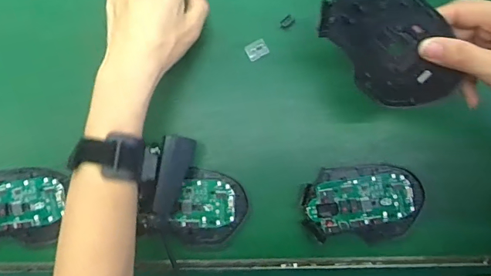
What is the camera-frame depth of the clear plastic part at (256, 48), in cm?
42.6
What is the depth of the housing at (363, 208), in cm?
41.8
